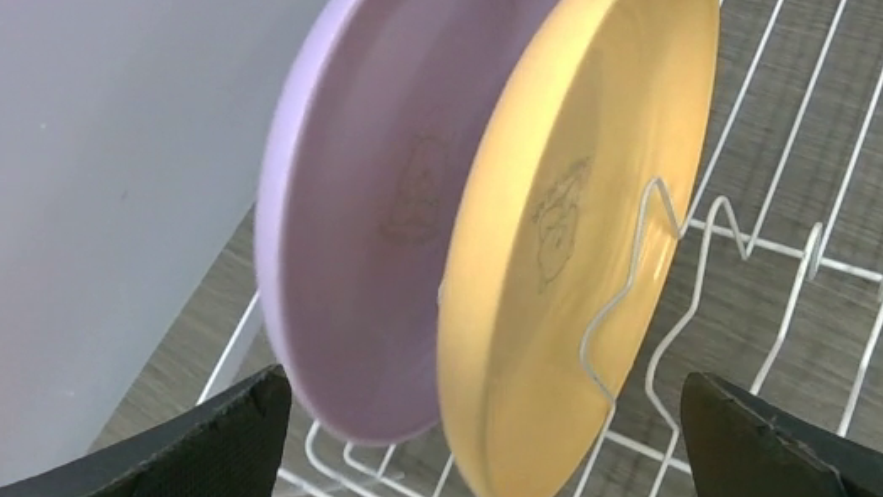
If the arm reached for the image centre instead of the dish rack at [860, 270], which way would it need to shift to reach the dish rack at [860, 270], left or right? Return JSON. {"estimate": "right"}
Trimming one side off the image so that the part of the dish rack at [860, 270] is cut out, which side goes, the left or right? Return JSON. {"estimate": "right"}
